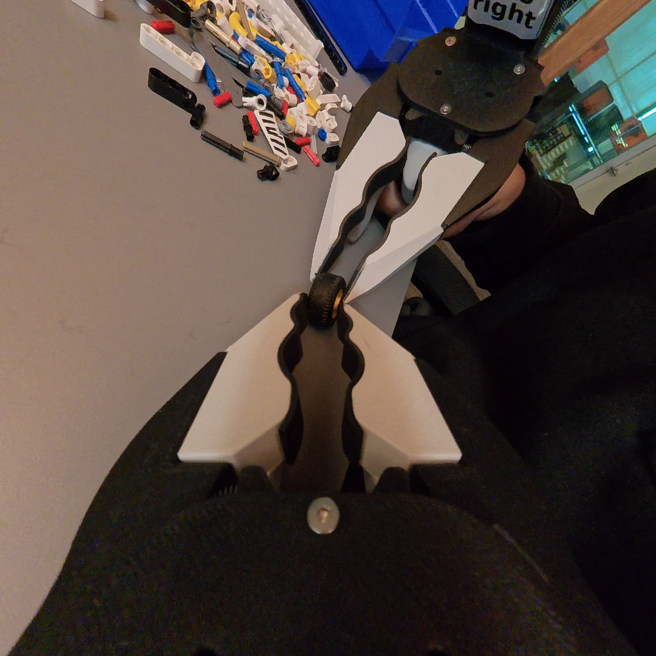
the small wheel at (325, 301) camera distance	14.2 cm
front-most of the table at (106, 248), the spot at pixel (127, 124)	the table at (106, 248)
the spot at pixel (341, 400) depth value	16.1 cm
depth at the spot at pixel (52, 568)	8.0 cm
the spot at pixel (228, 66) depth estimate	18.9 cm
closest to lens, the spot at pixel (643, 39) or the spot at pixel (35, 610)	the spot at pixel (35, 610)
